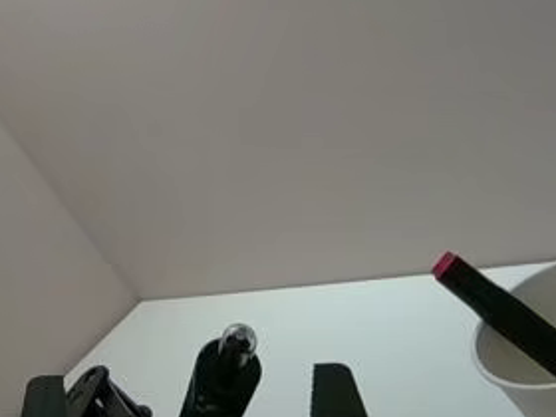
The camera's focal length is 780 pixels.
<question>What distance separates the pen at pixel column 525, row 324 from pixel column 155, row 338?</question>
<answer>60.8 cm</answer>
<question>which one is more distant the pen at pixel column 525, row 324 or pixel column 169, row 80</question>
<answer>pixel column 169, row 80</answer>
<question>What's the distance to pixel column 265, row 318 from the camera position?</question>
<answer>78.7 cm</answer>
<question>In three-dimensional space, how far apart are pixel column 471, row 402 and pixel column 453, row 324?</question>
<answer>8.8 cm</answer>
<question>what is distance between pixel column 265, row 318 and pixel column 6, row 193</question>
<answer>37.1 cm</answer>
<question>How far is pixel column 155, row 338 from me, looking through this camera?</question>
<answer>90.7 cm</answer>
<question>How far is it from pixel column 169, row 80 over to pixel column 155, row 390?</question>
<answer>31.5 cm</answer>
